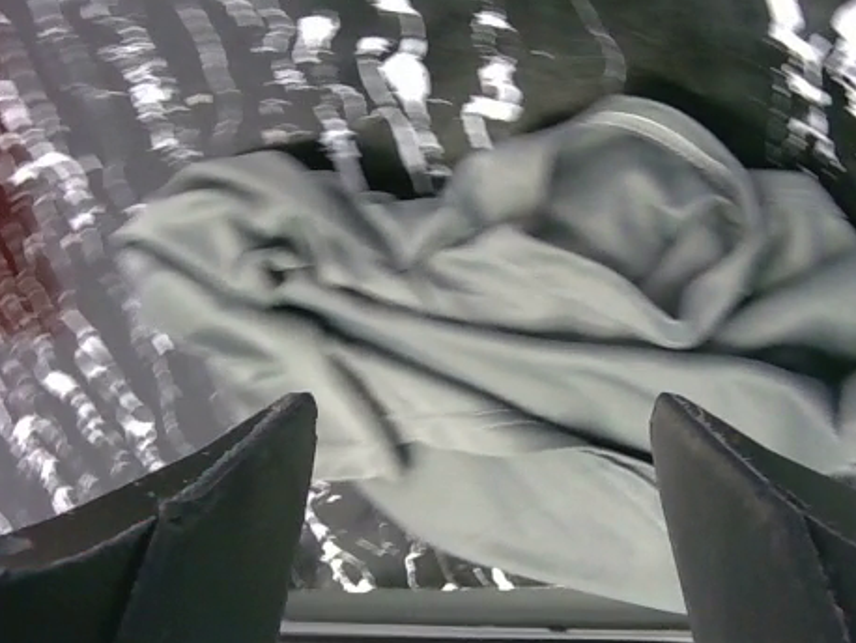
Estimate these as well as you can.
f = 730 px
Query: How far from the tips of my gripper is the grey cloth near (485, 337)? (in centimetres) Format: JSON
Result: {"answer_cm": 13.2}
